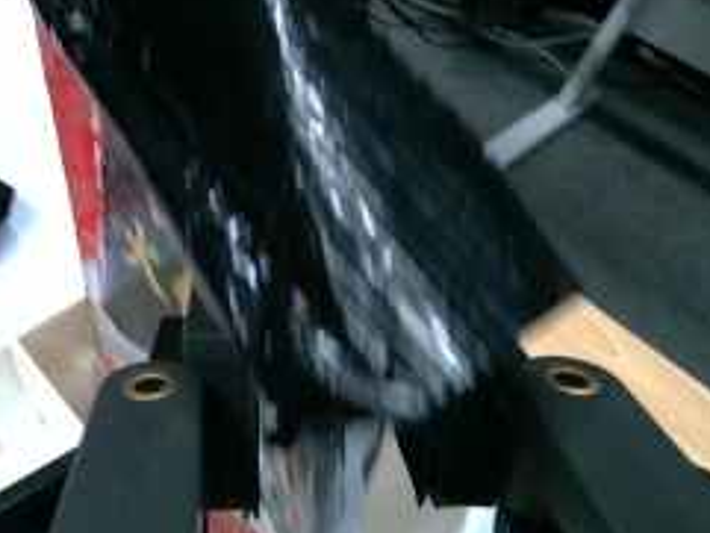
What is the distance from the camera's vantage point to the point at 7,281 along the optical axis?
269 mm

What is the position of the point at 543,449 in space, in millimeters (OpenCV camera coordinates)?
(18, 18, 67)

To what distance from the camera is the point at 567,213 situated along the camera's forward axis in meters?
1.455

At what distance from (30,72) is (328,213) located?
0.357m

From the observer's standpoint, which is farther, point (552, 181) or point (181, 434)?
point (552, 181)

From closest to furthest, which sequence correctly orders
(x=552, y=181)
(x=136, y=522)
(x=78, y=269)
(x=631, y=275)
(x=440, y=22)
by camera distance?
1. (x=136, y=522)
2. (x=78, y=269)
3. (x=631, y=275)
4. (x=552, y=181)
5. (x=440, y=22)

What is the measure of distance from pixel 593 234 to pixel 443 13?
2.595 feet

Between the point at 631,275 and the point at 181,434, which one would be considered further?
the point at 631,275

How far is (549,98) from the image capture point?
66.94 inches

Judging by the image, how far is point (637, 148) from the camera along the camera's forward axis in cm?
166.1

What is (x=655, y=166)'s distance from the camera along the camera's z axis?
163.3cm

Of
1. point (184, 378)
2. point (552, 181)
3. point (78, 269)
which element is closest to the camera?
point (184, 378)

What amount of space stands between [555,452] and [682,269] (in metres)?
1.523

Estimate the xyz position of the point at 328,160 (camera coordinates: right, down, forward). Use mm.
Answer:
(-3, -11, 68)

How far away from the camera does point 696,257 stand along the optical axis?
1.472m

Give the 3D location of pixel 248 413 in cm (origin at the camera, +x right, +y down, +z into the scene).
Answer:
(-1.2, 1.7, 7.3)

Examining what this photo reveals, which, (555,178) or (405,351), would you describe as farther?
(555,178)

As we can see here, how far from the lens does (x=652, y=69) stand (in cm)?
186.3

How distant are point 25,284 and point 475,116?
1437 millimetres

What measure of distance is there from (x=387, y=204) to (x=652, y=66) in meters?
2.029

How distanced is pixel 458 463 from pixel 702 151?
1.875 meters

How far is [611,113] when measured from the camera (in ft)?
5.671

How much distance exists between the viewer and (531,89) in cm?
170.9
